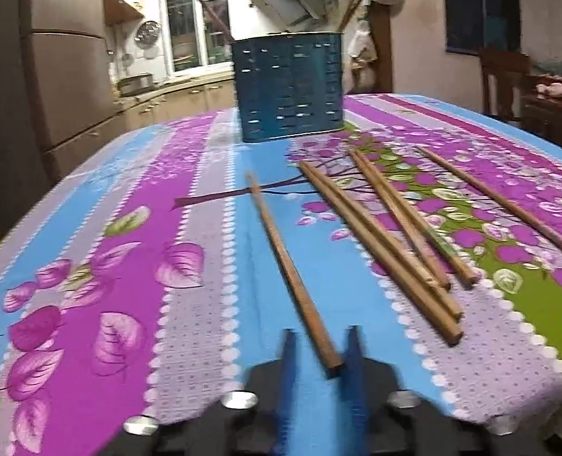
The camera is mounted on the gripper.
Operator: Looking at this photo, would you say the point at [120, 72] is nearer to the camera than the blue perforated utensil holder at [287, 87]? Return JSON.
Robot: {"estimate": false}
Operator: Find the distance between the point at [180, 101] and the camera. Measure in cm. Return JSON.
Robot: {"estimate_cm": 292.4}
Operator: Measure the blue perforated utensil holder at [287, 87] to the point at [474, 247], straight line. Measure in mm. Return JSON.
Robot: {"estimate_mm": 317}
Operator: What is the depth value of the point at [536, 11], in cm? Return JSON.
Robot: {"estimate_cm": 138.7}
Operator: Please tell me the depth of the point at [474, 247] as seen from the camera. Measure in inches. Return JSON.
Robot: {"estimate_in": 6.9}
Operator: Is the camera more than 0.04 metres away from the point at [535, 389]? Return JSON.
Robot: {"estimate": true}
